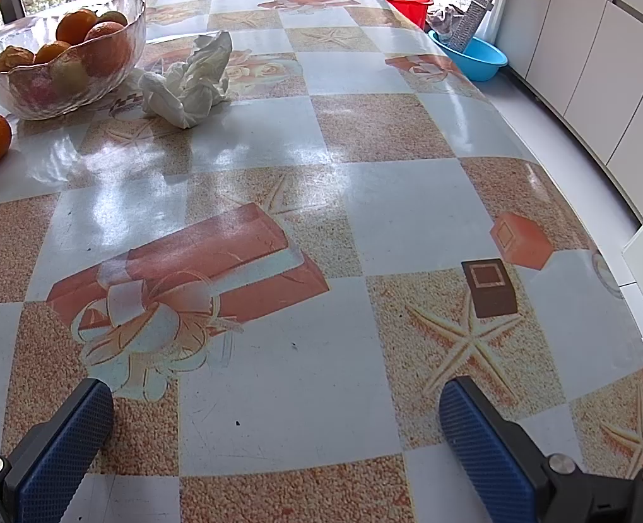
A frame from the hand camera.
point x=501, y=276 depth from viewpoint: 5.7in
foreground pick, point x=534, y=492 vs point x=329, y=303: point x=534, y=492
distance camera to point x=99, y=30: 7.1in
estimated 3D distance, point x=99, y=30 to point x=36, y=352: 7.7in
dist point x=501, y=276 to point x=534, y=492: 3.8in
